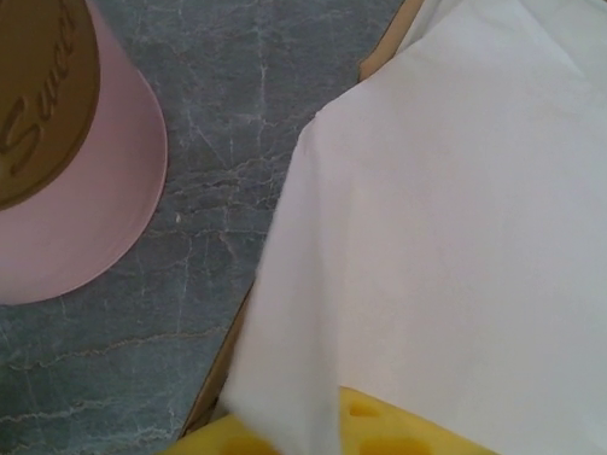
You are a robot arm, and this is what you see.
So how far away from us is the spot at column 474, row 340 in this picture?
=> 13.7 cm.
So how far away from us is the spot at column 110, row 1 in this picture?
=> 19.0 cm.
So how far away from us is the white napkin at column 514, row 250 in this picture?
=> 14.3 cm.
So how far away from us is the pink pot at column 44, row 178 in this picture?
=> 10.3 cm.
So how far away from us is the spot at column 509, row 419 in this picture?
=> 13.0 cm.
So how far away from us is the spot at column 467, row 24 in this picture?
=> 15.8 cm.
